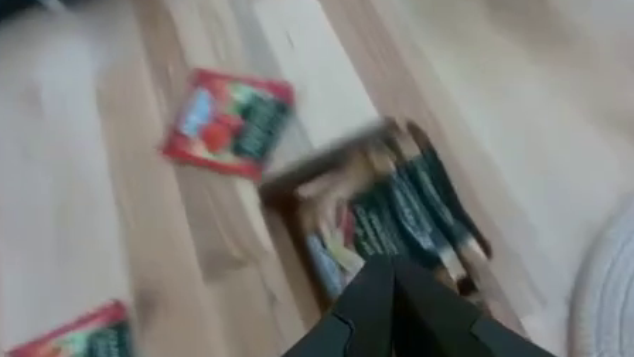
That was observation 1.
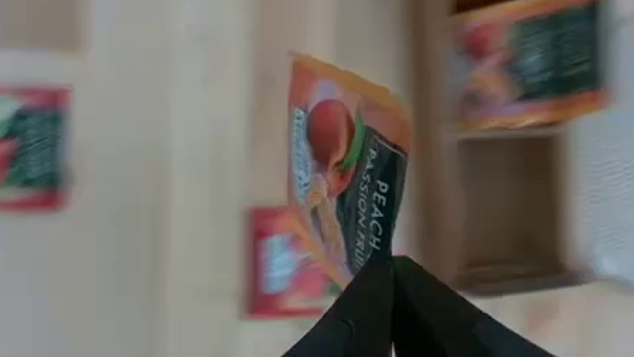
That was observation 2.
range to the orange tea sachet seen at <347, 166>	5.0 inches
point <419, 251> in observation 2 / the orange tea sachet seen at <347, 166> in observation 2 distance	6.6 inches
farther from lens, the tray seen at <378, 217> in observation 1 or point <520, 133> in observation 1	Point <520, 133> in observation 1
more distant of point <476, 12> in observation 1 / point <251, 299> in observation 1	Point <476, 12> in observation 1
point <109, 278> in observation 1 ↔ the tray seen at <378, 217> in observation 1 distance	7.2 inches
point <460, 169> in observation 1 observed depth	9.9 inches
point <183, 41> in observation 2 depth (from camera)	10.3 inches
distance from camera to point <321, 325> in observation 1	2.8 inches
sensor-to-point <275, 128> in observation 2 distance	10.6 inches
